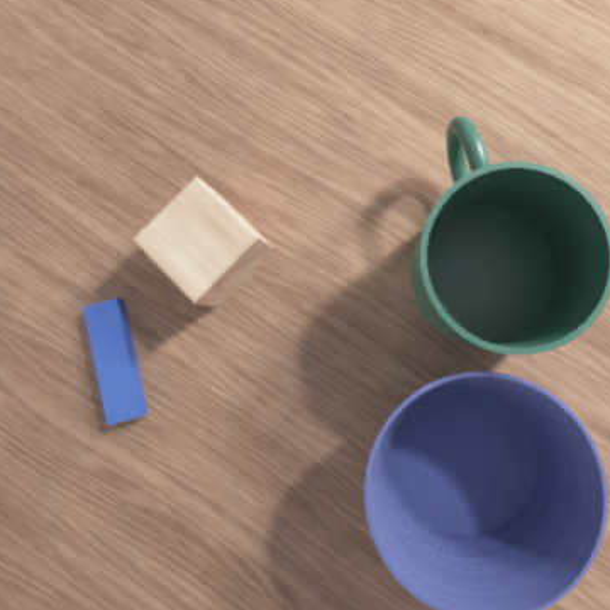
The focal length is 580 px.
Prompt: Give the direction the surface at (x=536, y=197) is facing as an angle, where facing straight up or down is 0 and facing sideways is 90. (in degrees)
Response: ~90°

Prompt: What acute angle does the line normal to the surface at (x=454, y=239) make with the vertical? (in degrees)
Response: ~0°

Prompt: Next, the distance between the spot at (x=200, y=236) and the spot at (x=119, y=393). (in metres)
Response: ~0.110 m

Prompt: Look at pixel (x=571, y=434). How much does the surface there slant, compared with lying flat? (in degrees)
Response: ~83°

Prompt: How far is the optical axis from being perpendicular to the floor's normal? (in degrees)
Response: ~82°

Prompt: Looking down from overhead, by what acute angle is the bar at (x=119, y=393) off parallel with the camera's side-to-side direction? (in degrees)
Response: ~76°

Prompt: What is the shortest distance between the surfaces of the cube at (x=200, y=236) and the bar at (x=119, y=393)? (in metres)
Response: ~0.037 m

